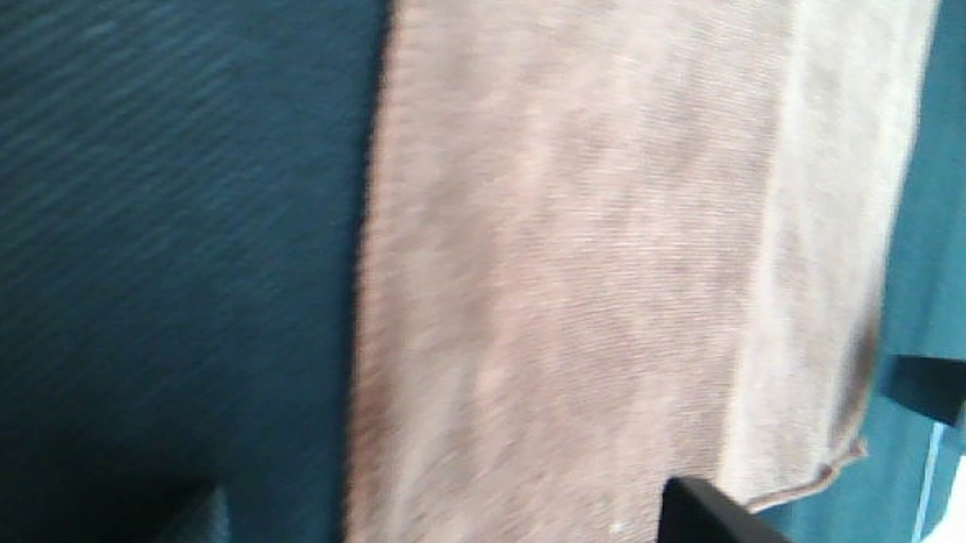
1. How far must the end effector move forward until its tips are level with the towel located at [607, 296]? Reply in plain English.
Roughly 72mm.
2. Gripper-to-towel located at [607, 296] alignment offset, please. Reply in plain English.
40mm right and 13mm up, roughly.
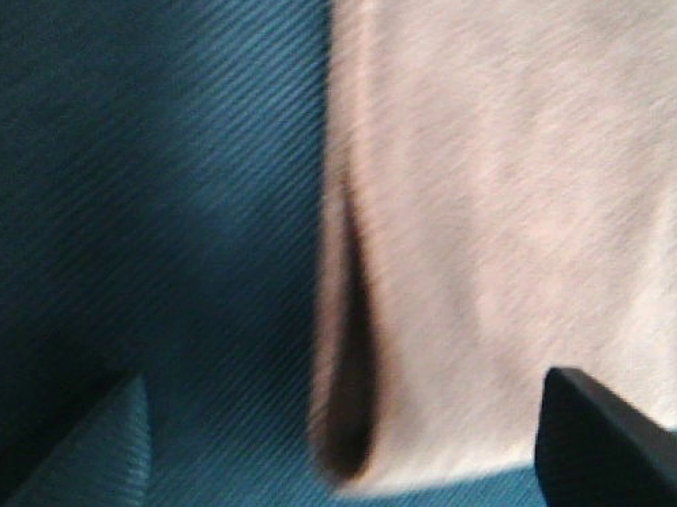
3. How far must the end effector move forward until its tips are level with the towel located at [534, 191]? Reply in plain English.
Roughly 47mm.
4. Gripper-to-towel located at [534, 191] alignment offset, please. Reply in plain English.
45mm right and 28mm up, roughly.
